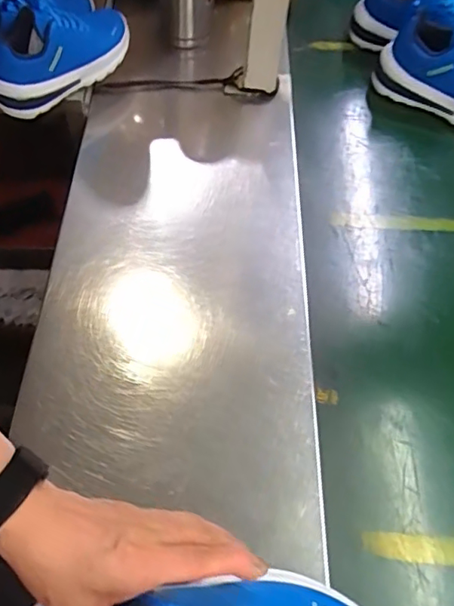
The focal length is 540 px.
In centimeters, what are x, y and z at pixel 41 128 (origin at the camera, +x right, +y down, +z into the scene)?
(-34.5, -32.5, 96.1)

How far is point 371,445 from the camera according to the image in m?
0.51

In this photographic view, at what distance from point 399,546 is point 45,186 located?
855 millimetres

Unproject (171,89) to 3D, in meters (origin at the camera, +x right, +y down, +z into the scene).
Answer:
(-0.078, -0.300, 0.738)

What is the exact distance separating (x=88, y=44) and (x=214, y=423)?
0.47 meters

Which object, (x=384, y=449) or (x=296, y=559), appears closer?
(x=296, y=559)

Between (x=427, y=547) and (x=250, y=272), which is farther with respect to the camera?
(x=250, y=272)

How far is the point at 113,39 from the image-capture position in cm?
64.8

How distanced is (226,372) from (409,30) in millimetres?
566

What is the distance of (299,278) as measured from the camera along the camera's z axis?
0.57 m

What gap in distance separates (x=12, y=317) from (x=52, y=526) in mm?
934

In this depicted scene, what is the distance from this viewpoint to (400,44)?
748 mm

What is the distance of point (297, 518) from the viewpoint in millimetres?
443

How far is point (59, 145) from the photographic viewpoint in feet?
3.17

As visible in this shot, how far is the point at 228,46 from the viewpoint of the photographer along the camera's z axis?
822 millimetres

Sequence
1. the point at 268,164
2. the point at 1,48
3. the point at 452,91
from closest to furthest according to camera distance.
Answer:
the point at 1,48, the point at 268,164, the point at 452,91

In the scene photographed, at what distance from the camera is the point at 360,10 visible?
80.6cm

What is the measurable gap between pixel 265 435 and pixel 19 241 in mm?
623

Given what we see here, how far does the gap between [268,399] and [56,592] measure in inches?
9.59

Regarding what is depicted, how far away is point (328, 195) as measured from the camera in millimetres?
665

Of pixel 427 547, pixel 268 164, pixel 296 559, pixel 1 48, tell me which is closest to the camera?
pixel 296 559

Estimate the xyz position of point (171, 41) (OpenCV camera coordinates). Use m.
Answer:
(-0.080, -0.379, 0.756)

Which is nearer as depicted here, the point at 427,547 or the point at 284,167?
the point at 427,547
